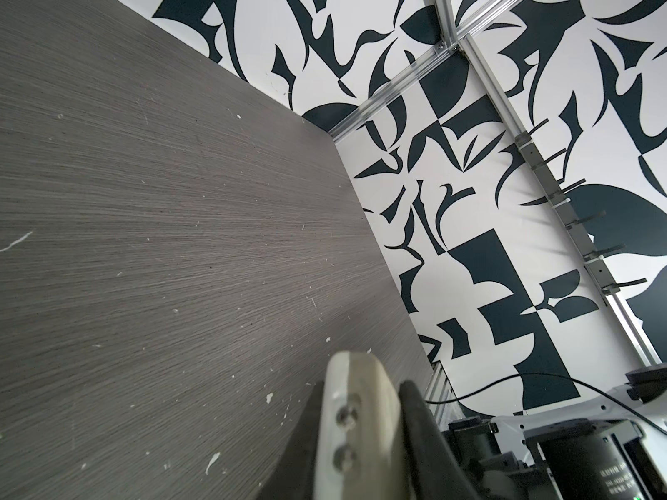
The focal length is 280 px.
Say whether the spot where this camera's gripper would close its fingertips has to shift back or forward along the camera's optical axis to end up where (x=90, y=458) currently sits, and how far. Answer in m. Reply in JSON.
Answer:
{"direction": "forward", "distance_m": 0.111}

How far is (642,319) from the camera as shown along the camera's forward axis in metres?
0.55

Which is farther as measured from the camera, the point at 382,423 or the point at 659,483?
the point at 659,483

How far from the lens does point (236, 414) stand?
0.952ft

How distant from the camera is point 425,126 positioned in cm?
77.3

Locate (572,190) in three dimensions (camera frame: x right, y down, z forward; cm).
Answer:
(56.8, -13.3, 60.2)

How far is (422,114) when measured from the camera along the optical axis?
2.547 ft

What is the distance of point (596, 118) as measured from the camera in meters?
0.57

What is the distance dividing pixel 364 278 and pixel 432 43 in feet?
2.06

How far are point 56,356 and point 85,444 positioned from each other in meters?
0.06

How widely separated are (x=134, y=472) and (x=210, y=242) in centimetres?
20.1

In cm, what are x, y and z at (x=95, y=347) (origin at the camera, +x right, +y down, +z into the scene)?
(-17.4, 6.7, 23.1)

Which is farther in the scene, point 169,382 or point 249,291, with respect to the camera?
point 249,291

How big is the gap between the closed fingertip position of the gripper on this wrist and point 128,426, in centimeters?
21.8

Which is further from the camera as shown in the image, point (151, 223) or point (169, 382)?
point (151, 223)

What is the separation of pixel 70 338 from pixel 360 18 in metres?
0.68

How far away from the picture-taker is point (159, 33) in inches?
16.96

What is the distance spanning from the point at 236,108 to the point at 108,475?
1.579 feet

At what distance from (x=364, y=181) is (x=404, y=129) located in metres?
0.19

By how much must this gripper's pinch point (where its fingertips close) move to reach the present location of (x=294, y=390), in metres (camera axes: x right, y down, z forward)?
(-0.054, 0.112, 0.259)

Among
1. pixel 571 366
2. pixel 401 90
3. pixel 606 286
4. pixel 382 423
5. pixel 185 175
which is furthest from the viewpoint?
pixel 401 90

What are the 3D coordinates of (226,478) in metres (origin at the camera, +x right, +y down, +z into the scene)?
(-0.090, 0.184, 0.261)

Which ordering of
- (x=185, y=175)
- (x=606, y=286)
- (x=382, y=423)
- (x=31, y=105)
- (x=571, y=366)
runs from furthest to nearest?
(x=571, y=366), (x=606, y=286), (x=185, y=175), (x=31, y=105), (x=382, y=423)

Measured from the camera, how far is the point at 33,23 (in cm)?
29.3

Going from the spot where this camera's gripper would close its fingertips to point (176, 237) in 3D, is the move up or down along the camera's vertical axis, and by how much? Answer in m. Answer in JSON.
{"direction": "up", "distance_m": 0.061}

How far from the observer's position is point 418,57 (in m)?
0.75

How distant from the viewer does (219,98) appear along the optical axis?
478mm
